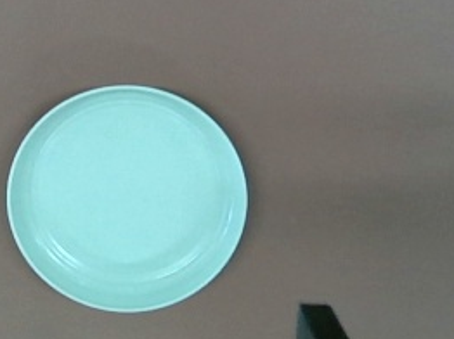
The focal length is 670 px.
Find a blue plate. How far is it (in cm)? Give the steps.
Position in the image: (129, 180)
Edges: (7, 198), (246, 198)
Apparent size = 246 - 7 = 239 px
True size ≈ 19.9 cm
Distance = focal length * true size / apparent size = 670 * 19.9 / 239 = 55.8 cm
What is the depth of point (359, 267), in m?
0.589
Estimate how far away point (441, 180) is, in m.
0.575
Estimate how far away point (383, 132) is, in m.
0.568
